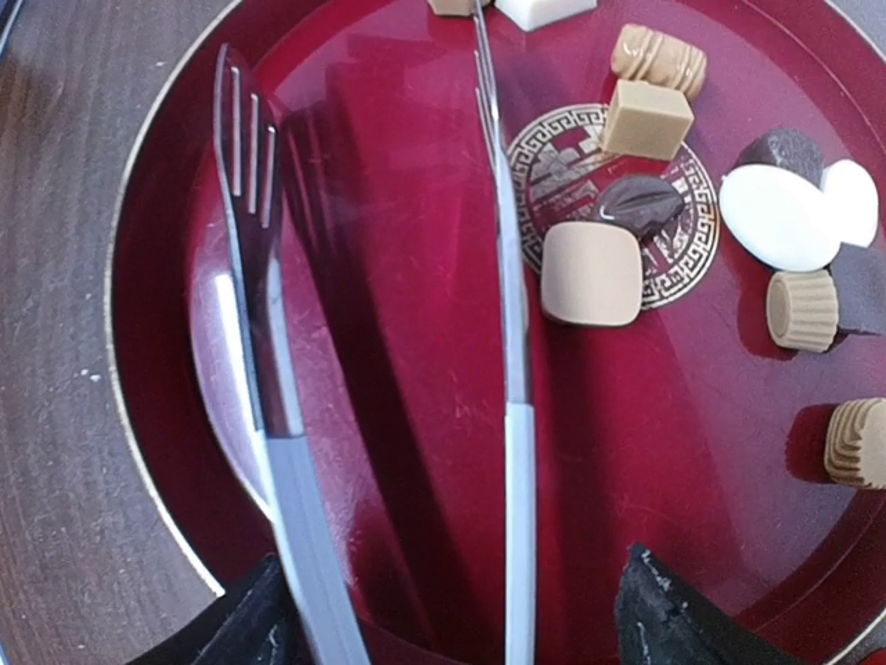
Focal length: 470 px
To get the tan square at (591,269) out of the picture by the longest sideways route, do I slide it right or left?
Options: left | right

left

If you had to point to where the tan square isn't, would you point right or left of centre?
Options: right | left

left

